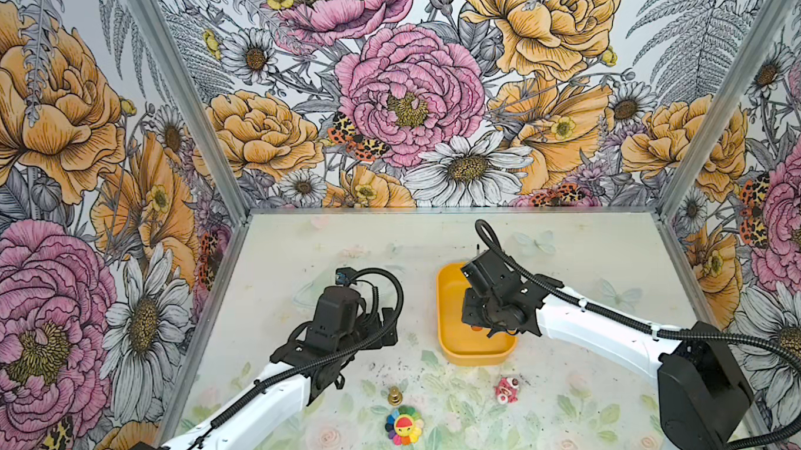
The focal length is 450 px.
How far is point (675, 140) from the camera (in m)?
1.118
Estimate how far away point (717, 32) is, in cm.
91.2
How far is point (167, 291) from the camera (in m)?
0.940
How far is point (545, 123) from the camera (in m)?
1.074
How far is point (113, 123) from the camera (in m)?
0.786
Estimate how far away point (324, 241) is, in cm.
117.6
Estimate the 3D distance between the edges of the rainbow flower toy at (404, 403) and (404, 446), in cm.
7.8
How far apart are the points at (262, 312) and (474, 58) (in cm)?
74.2
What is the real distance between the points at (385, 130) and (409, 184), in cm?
18.0
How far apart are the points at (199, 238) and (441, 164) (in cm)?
62.0
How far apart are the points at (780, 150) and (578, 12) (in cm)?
47.8
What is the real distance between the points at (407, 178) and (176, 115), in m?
0.547
